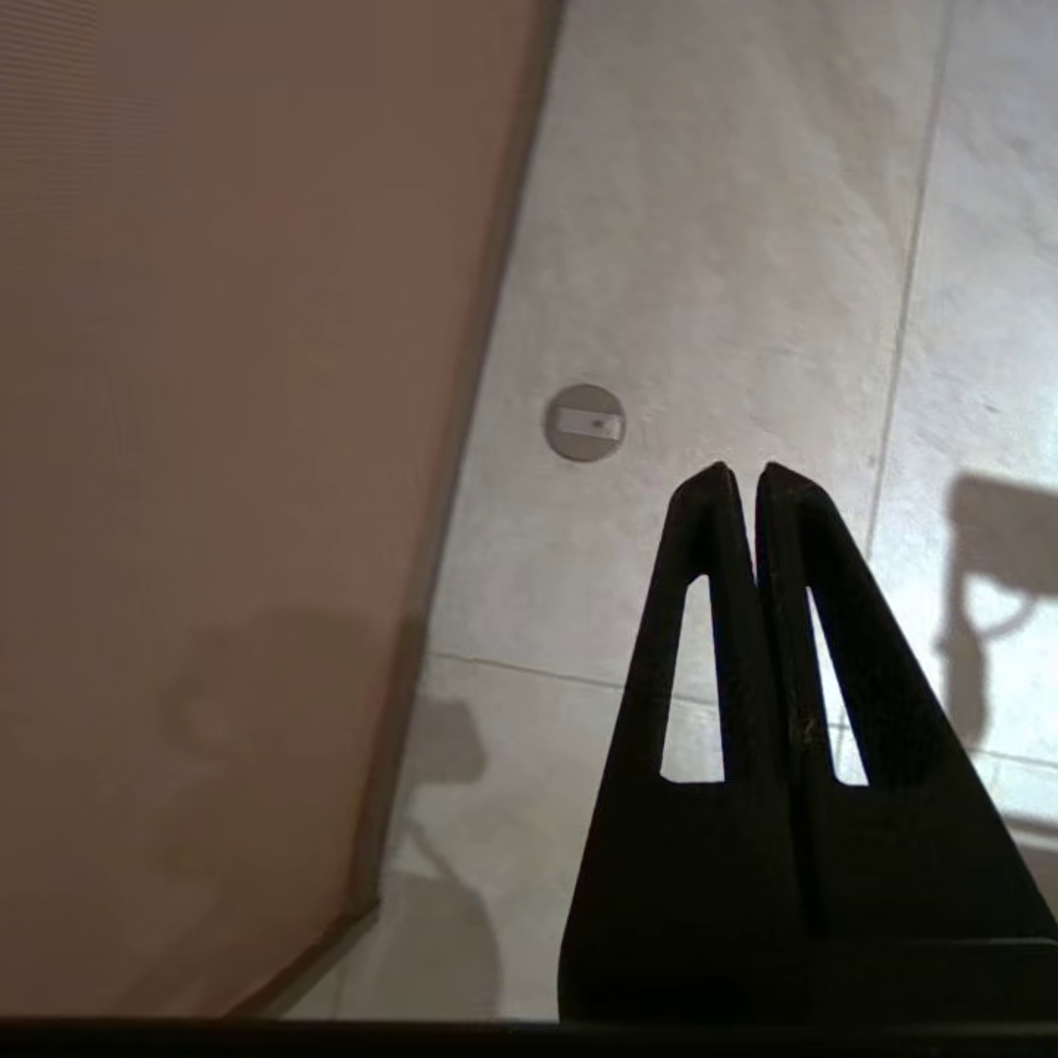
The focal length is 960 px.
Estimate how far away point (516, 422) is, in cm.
70.1
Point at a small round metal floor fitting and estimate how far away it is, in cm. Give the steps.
Location: (585, 420)
Opposite edges: (544, 423), (625, 423)
Apparent size = 625 - 544 = 81 px
Actual size ≈ 5.9 cm
Depth = focal length × actual size / apparent size = 960 × 5.9 / 81 = 69.9 cm
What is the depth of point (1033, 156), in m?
0.75
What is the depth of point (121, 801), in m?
0.32
